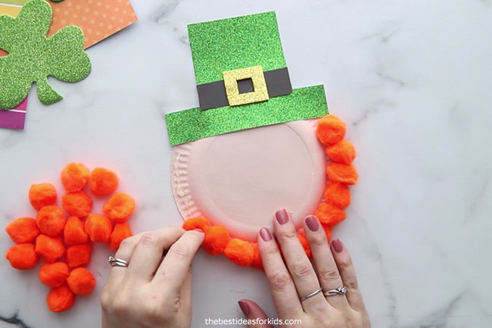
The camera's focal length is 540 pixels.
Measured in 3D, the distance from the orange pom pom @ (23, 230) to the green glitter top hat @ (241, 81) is 10.3 inches.
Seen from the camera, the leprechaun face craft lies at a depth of 21.6 inches.
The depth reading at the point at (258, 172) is 21.5 inches.
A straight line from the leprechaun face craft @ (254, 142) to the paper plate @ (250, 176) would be 1.4 inches long.
